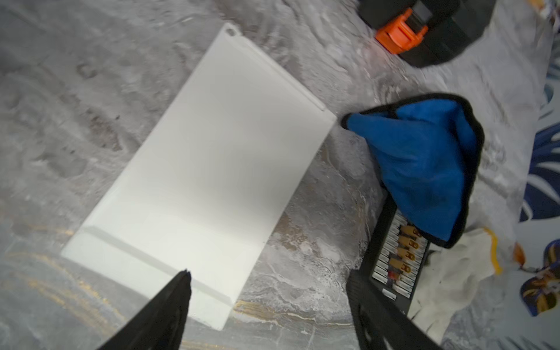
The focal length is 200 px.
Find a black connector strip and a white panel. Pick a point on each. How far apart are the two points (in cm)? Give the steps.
Black connector strip: at (397, 263), depth ≈ 24.3 cm
White panel: at (212, 166), depth ≈ 20.2 cm
Offset across the image ≈ 24.3 cm
Depth offset = 24.3 − 20.2 = 4.1 cm
Straight-line distance = √(offset across the image² + depth offset²) = √(24.3² + 4.1²) = 24.6 cm
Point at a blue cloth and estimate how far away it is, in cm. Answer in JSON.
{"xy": [424, 166], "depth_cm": 22.7}
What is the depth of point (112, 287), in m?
0.173
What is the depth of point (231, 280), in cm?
20.6
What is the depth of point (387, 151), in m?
0.231
